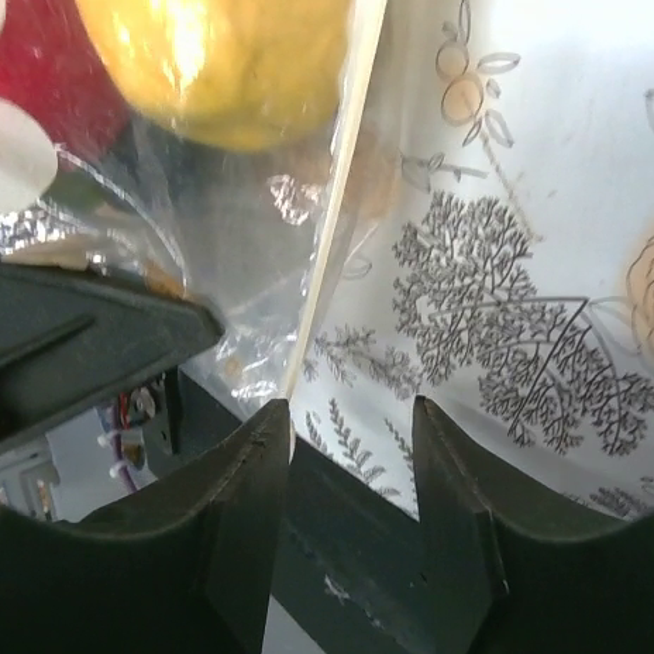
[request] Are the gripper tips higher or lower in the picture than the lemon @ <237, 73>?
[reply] lower
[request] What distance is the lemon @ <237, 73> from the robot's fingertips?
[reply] 86 mm
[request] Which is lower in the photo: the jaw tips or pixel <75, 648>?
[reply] pixel <75, 648>
